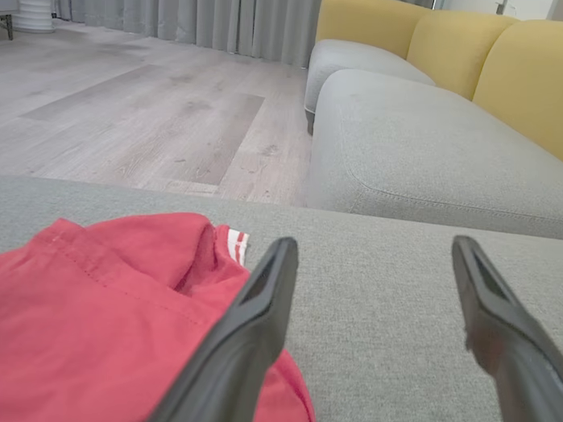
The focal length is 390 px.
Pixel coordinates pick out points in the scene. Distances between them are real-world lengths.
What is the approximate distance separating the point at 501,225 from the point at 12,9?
283.9 centimetres

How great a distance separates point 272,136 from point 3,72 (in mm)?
1190

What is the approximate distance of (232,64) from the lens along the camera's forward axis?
2984mm

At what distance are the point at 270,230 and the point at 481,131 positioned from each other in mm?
676

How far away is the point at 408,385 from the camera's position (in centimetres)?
19.6

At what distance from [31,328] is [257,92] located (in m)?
2.288

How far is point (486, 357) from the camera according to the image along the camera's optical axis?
0.073 metres

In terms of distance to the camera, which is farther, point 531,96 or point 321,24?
point 321,24

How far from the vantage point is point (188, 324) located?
192mm

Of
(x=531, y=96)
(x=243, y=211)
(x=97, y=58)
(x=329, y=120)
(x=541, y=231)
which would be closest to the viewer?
(x=243, y=211)

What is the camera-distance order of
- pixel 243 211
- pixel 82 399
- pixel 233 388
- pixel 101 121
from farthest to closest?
pixel 101 121
pixel 243 211
pixel 82 399
pixel 233 388

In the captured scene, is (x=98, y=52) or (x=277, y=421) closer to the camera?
(x=277, y=421)

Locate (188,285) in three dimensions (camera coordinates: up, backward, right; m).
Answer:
(-0.044, -0.249, -0.053)

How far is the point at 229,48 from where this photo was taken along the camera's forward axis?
11.314ft

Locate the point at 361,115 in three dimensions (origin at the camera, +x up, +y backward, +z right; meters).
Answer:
(0.205, -0.834, 0.170)

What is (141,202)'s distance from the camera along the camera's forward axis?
375 mm

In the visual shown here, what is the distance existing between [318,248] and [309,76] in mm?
1594

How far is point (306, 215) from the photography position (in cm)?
37.9

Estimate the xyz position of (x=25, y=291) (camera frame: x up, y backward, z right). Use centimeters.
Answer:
(-3.4, -19.1, -10.7)

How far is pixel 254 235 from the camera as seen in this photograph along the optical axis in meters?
0.324

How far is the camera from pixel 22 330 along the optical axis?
7.02 inches

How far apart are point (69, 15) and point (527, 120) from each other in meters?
3.551
